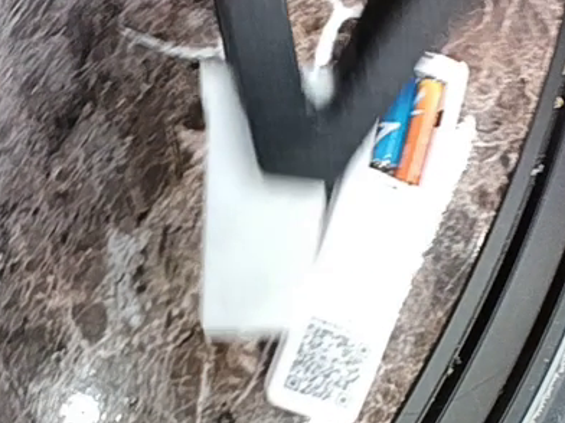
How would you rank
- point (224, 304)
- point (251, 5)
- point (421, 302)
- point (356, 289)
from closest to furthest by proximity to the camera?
point (251, 5)
point (224, 304)
point (356, 289)
point (421, 302)

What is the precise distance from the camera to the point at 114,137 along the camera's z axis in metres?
0.193

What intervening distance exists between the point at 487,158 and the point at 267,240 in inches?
5.69

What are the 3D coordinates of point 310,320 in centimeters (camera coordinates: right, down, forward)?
(1.0, 3.8, 17.0)

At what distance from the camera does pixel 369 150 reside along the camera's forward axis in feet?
0.590

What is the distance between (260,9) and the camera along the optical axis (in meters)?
0.072

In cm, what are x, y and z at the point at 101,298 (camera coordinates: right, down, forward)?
(-7.2, 3.5, 18.6)

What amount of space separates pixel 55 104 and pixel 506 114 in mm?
199

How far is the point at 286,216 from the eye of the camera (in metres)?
0.095

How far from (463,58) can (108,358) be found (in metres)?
0.200

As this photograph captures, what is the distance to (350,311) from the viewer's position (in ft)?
0.562

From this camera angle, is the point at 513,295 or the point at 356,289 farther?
the point at 513,295

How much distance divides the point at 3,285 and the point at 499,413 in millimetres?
222

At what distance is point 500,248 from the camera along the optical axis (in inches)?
7.88

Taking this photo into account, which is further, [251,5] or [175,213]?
[175,213]

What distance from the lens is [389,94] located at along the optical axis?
0.081 metres

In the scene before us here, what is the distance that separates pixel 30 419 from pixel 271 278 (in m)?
0.150

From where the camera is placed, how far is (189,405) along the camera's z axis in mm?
184

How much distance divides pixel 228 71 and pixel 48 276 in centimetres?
14.2

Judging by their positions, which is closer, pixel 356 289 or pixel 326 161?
pixel 326 161

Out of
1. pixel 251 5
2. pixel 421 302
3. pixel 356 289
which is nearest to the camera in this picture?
pixel 251 5

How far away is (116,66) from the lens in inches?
7.74

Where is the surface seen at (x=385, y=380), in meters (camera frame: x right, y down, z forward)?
(0.043, 0.068, 0.191)
